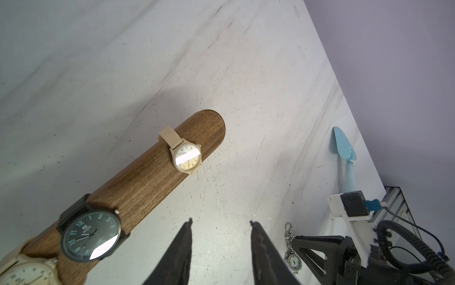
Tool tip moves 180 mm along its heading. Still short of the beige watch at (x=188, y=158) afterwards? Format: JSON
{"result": false}
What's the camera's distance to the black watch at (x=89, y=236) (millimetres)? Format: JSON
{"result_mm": 135}
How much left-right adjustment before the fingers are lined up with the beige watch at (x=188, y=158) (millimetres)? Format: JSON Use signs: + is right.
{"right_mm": -39}
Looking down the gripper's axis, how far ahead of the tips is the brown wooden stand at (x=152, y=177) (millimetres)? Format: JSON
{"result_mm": 70}
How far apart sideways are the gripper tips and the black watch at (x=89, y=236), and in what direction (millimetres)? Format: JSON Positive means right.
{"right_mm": -113}
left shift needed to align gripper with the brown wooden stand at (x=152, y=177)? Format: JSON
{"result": true}
